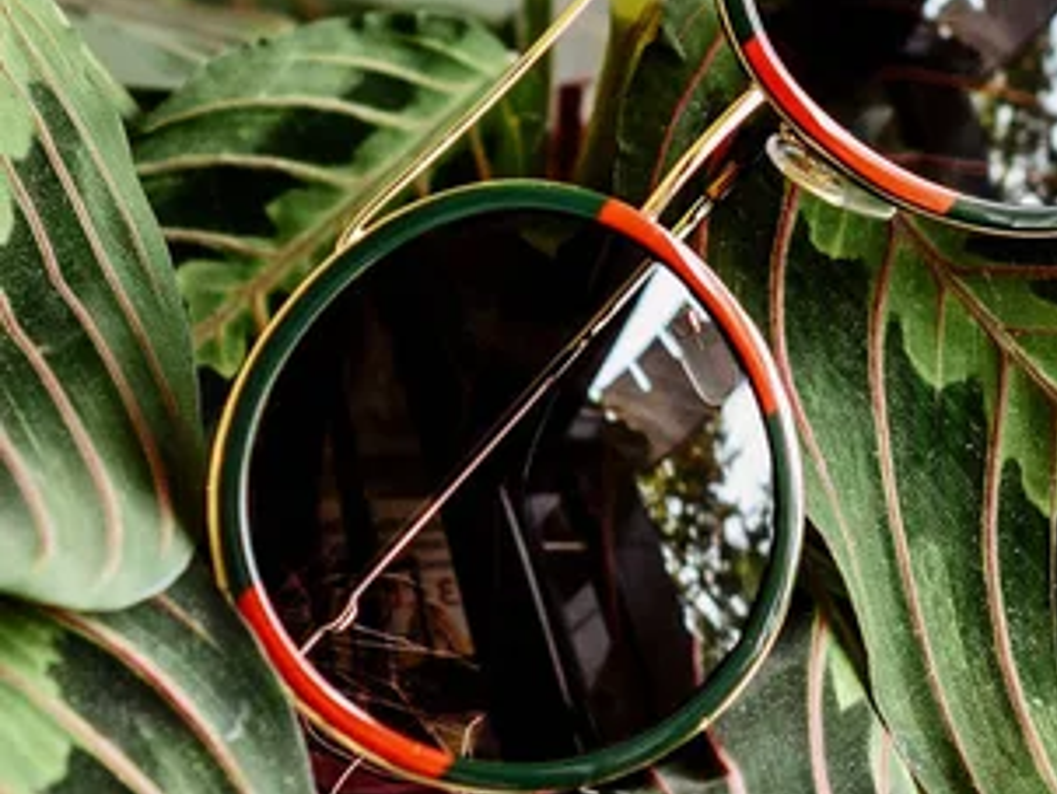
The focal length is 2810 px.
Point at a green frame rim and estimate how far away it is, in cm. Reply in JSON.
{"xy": [239, 498], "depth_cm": 26.4}
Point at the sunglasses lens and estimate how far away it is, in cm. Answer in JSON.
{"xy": [530, 522], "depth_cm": 27.8}
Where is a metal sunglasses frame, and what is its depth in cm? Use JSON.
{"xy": [663, 246], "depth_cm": 27.1}
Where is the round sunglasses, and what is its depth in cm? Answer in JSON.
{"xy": [579, 341], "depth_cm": 27.8}
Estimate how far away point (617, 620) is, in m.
0.275
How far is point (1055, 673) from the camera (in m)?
0.270
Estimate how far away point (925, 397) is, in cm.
27.7
